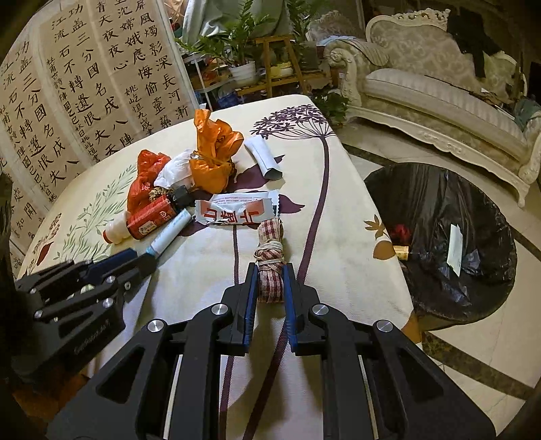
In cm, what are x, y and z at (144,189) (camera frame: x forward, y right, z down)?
(19.1, -13.5, -3.1)

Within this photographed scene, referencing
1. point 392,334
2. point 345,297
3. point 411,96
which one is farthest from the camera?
point 411,96

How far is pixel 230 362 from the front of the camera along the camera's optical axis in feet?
0.32

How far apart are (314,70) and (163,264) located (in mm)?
1344

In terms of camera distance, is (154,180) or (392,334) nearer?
(392,334)

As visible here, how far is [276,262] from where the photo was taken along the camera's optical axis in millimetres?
120

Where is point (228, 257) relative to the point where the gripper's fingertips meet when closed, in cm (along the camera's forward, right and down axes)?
(1.7, -3.2, -0.8)

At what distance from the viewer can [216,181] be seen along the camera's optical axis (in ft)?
0.60

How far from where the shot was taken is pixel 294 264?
132 mm

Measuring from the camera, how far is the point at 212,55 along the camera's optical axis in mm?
812

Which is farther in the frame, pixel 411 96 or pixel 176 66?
pixel 411 96

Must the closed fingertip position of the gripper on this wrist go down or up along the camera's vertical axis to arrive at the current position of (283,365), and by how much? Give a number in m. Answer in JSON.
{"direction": "down", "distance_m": 0.043}

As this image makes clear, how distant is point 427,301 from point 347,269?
0.14 m

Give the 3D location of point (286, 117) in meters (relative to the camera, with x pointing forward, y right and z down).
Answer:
(0.282, 0.022, -0.148)

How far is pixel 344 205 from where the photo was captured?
15.5cm

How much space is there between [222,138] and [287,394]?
22.1 cm

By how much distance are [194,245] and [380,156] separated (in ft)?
4.37

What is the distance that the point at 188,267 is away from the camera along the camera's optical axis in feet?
0.48

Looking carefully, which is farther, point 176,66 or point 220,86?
point 220,86

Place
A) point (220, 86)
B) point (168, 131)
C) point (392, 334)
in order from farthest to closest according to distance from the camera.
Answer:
1. point (220, 86)
2. point (168, 131)
3. point (392, 334)

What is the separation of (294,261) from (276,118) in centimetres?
23.5

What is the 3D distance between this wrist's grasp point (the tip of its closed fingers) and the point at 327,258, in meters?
0.04

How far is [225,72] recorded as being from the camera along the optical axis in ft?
3.71

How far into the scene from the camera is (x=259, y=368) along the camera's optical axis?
3.68 inches

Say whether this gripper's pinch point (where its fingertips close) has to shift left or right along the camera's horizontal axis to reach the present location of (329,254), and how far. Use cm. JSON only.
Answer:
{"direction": "right", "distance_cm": 3.7}

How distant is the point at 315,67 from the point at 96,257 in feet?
4.53

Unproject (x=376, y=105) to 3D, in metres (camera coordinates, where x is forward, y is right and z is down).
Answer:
(1.179, 0.744, -0.796)
